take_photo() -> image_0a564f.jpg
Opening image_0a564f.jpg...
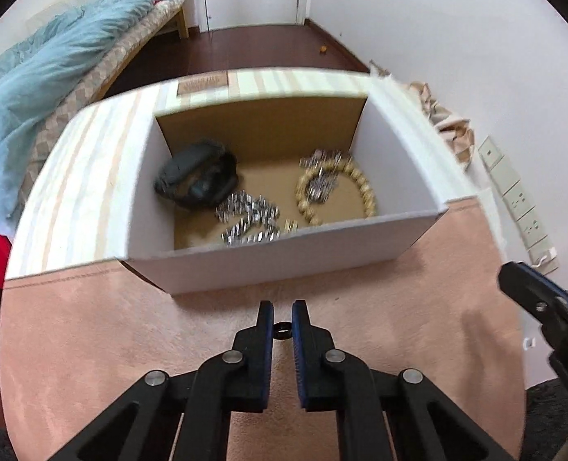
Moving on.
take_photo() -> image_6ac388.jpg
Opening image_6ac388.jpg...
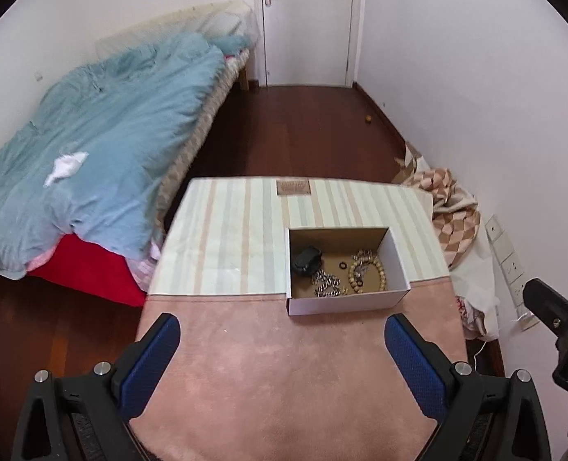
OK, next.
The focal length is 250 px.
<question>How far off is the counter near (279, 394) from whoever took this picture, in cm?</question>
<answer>I'd estimate 30.1 centimetres.</answer>
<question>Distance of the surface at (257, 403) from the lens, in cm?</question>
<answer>Close to 29.1 centimetres.</answer>
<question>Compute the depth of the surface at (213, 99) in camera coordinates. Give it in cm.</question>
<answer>Roughly 97.1 centimetres.</answer>
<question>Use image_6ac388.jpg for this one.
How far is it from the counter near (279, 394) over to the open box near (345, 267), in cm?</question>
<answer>It comes to 23.9 centimetres.</answer>
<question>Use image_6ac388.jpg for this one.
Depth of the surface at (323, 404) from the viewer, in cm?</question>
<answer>It's about 29.0 centimetres away.</answer>
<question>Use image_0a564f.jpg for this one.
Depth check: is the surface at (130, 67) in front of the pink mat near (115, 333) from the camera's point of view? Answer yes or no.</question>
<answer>no</answer>
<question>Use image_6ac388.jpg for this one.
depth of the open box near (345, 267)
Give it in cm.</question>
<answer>It's about 43.0 centimetres away.</answer>
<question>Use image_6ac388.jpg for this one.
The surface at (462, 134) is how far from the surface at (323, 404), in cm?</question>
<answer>~114.3 centimetres</answer>
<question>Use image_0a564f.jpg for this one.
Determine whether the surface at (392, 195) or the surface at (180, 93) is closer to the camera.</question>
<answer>That's the surface at (392, 195).</answer>
